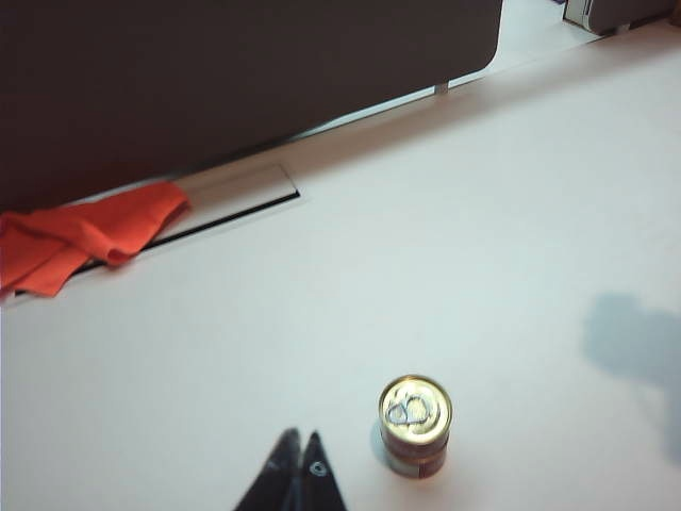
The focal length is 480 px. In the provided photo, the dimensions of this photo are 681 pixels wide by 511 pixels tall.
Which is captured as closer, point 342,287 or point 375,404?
point 375,404

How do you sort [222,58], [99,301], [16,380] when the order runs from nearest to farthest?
1. [16,380]
2. [99,301]
3. [222,58]

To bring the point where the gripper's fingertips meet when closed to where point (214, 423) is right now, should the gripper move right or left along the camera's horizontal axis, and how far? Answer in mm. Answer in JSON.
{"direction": "left", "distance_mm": 115}

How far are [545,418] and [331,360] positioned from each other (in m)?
0.201

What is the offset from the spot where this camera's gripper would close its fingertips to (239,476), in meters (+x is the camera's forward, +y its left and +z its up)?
(0.316, 0.083, -0.148)

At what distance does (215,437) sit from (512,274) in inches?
13.77

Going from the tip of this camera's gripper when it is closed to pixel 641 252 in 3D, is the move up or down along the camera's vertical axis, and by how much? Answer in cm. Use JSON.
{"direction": "up", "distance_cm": 4.2}

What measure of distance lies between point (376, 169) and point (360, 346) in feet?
1.009

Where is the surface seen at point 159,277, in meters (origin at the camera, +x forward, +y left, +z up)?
(0.590, 0.232, -0.025)

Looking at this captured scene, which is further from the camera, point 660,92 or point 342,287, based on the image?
point 660,92

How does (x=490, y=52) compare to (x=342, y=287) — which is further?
(x=490, y=52)

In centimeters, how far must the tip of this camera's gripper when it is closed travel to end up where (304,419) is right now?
36.4

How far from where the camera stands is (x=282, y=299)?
546 millimetres

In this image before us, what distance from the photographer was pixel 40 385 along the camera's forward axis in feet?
1.627

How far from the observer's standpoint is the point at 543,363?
457 millimetres

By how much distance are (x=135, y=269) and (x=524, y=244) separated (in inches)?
18.66

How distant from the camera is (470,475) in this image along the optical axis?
1.288 feet

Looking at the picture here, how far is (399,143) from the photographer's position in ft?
2.452

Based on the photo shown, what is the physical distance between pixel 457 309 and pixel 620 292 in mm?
170

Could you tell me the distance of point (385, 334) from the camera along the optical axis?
0.498 meters

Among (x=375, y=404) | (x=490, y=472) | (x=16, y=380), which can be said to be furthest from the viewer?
(x=16, y=380)

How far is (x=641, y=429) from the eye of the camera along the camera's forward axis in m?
0.405

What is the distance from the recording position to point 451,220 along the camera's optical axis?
0.610 meters

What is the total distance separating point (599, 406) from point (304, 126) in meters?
0.549

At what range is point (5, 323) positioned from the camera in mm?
562

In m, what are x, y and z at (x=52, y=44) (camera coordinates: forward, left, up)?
(0.532, 0.326, 0.234)

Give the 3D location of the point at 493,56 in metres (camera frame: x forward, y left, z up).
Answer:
(0.817, -0.242, 0.337)
